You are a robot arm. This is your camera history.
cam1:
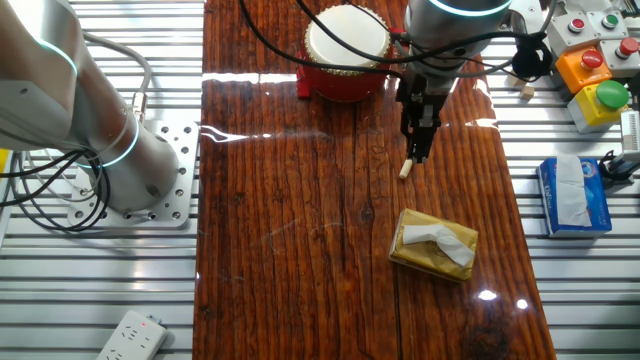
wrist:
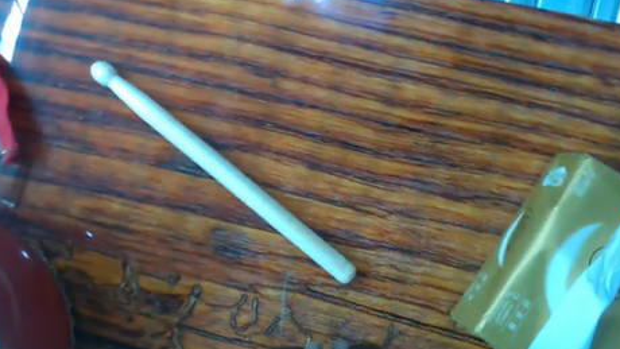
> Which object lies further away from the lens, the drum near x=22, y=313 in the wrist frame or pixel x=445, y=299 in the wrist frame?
pixel x=445, y=299 in the wrist frame
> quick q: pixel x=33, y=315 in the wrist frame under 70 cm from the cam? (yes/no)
yes
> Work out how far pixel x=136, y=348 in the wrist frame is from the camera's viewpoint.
approx. 42.9 cm
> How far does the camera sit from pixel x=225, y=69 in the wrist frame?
approx. 43.0 cm
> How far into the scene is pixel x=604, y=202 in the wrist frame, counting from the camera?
approx. 36.0 cm
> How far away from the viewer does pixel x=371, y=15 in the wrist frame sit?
approx. 42.7 cm
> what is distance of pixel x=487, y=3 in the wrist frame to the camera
approx. 42.5 cm
